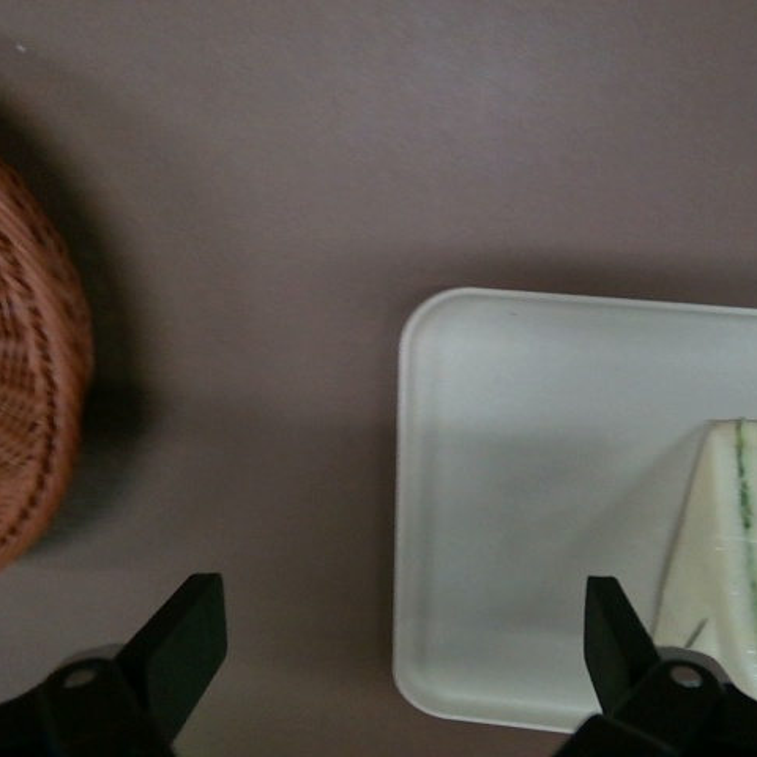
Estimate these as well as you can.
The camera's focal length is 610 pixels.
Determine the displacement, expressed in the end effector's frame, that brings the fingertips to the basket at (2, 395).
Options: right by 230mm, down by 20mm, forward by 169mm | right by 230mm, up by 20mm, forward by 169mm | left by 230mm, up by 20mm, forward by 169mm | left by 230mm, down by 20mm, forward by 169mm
left by 230mm, up by 20mm, forward by 169mm
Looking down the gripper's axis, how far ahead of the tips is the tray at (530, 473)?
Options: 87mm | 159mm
159mm
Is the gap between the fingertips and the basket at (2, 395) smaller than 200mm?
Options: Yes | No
No
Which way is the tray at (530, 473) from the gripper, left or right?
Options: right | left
right
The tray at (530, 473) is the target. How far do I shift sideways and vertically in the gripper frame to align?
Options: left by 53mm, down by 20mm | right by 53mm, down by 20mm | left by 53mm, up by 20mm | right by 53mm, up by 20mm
right by 53mm, down by 20mm
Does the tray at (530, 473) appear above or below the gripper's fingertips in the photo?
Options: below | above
above
